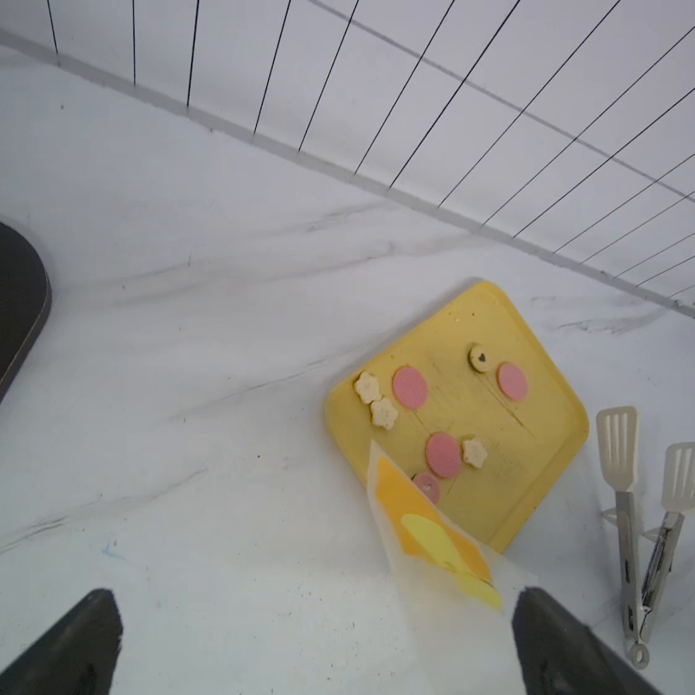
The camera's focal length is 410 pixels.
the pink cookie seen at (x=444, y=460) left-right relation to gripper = right
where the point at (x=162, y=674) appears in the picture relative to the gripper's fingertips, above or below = below
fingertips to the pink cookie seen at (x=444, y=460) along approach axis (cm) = 28
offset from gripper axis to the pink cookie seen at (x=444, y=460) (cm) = right 14, down 18
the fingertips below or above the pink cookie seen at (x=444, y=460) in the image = below
